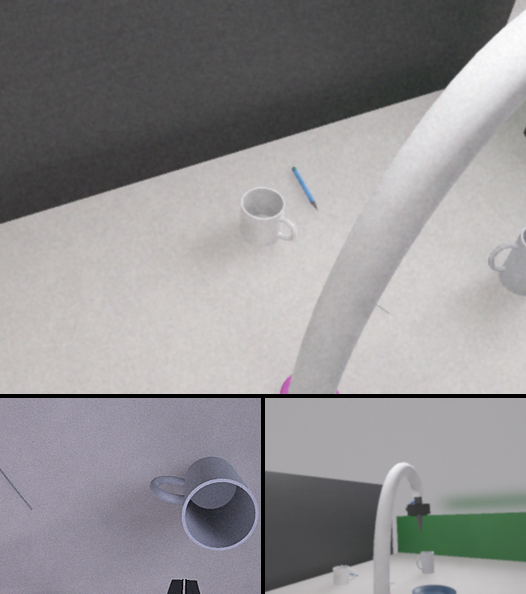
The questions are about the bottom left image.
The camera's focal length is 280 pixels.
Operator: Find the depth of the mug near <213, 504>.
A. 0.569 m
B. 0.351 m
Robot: B
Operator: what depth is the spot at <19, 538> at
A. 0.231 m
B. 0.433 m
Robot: B
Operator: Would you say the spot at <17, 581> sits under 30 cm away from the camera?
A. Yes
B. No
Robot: B
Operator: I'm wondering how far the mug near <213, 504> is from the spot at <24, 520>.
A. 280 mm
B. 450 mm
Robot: A
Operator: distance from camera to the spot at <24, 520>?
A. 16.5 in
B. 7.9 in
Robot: A
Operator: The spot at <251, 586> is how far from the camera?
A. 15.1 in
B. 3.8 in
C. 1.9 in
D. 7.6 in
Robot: A
